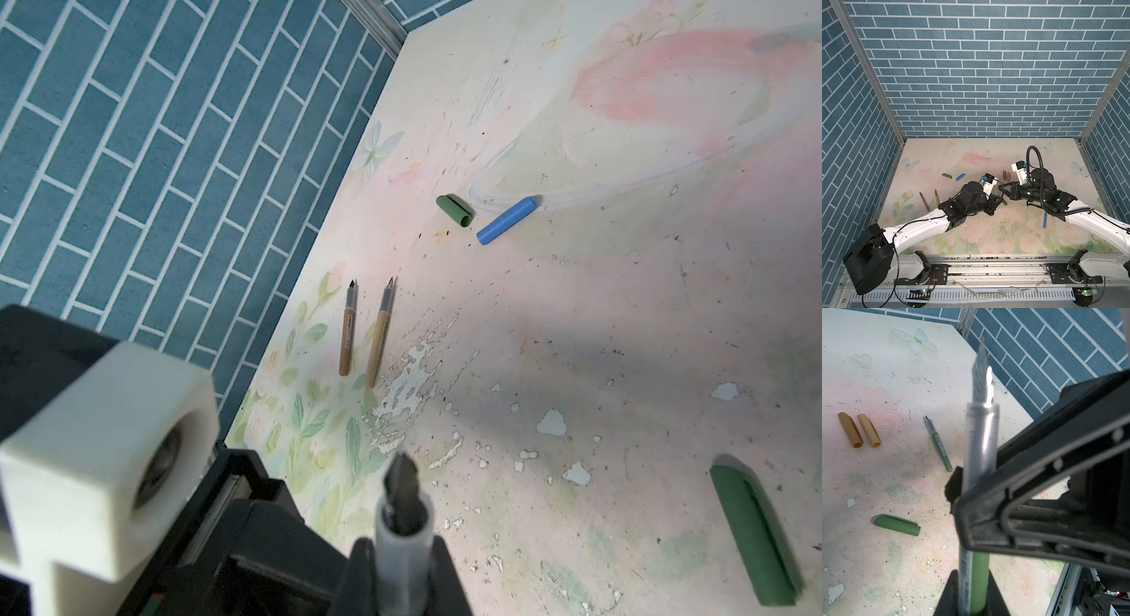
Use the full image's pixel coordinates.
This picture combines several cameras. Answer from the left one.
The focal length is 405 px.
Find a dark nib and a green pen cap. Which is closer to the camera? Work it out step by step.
Dark nib: pixel (405, 485), depth: about 7.1 cm
Green pen cap: pixel (752, 542), depth: about 19.2 cm
Compare the depths: 7.1 < 19.2
Closer: dark nib
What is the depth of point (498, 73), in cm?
47.3
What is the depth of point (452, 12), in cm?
59.5
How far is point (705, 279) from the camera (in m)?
0.25
